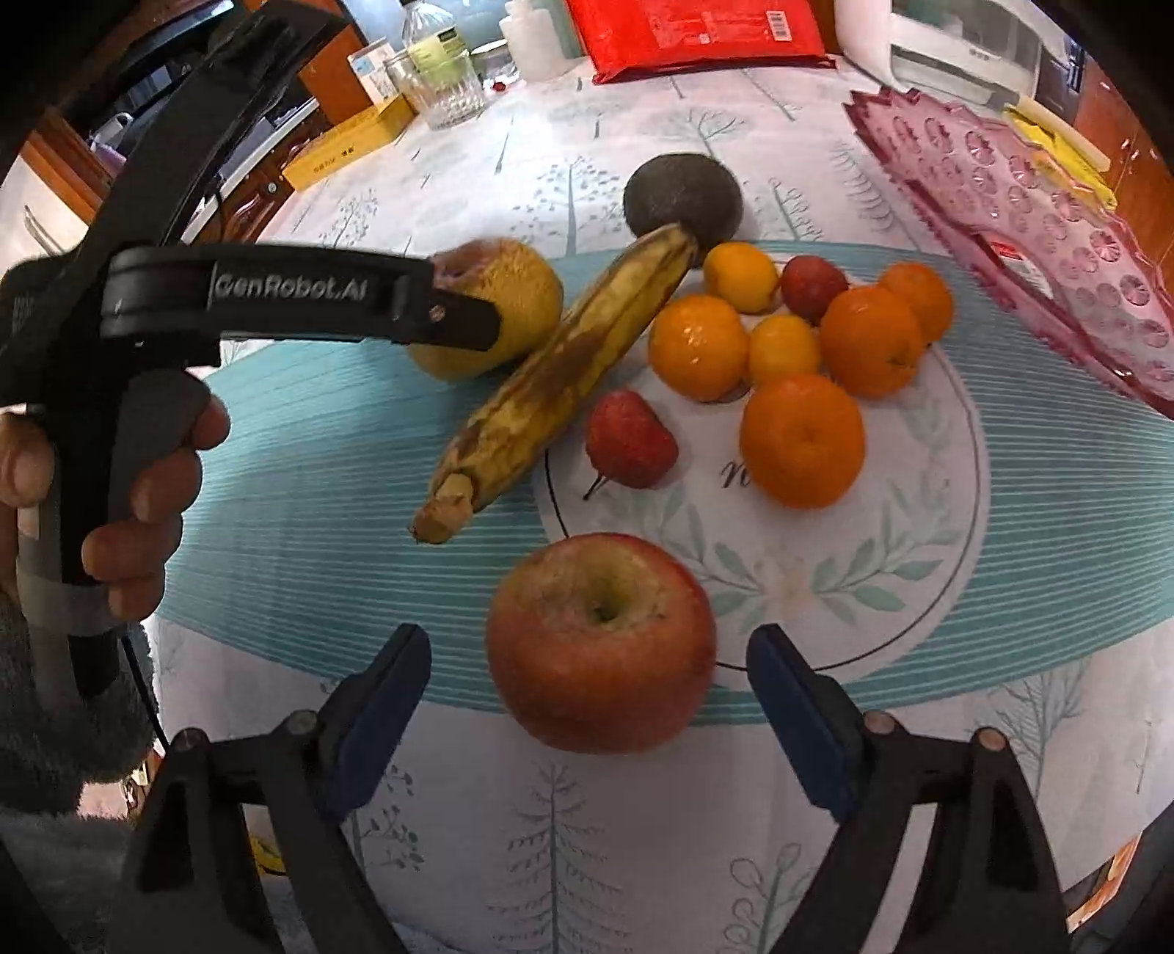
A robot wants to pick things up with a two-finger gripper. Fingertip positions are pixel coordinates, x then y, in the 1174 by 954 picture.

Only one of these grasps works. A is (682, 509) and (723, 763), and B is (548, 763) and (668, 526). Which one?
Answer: B

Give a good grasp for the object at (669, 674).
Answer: [[608, 517], [613, 776]]

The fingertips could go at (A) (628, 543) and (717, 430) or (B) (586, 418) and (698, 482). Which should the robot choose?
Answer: B

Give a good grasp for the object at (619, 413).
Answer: [[568, 476], [698, 431]]

